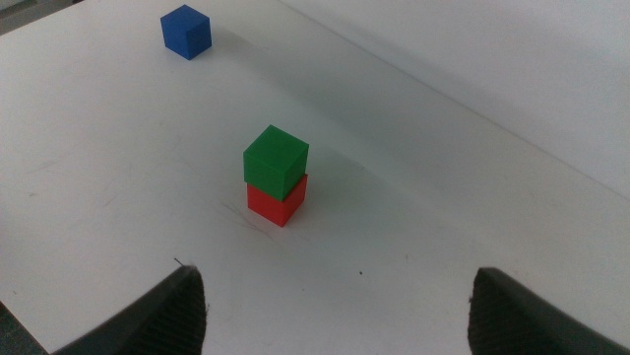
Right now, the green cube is 341 millimeters from the gripper tips.
